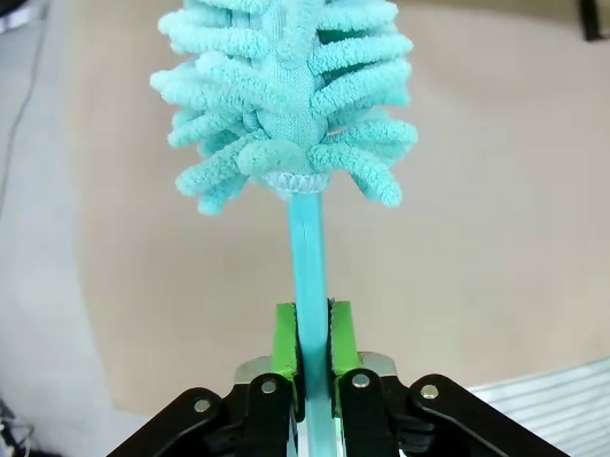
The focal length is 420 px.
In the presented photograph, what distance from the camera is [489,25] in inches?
13.80

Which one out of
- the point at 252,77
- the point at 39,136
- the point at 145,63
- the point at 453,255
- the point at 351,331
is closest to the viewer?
the point at 252,77

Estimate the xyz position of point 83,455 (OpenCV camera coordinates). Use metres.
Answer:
(-0.963, 0.972, 1.433)

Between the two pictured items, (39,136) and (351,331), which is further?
(39,136)

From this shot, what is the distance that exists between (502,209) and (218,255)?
284 mm

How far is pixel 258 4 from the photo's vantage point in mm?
93

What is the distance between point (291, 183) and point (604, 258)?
46.6 centimetres

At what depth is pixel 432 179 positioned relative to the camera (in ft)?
1.25

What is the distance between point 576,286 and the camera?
1.339ft

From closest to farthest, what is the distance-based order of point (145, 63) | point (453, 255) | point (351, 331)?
point (351, 331)
point (145, 63)
point (453, 255)

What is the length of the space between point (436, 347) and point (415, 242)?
12.0 centimetres

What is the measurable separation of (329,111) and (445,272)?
13.09 inches

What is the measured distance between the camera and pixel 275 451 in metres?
0.09

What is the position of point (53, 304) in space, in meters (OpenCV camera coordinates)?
(-0.908, 0.270, 1.300)

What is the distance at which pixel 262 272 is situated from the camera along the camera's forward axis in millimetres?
392

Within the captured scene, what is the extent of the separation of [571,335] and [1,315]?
1769mm

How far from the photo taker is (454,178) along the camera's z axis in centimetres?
38.0

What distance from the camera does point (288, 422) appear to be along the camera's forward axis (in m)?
0.10

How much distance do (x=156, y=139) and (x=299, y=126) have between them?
302mm

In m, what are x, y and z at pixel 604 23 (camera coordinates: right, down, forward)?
(0.341, -0.237, 0.347)

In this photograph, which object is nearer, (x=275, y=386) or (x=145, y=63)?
(x=275, y=386)

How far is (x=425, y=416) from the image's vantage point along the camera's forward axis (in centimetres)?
9.3
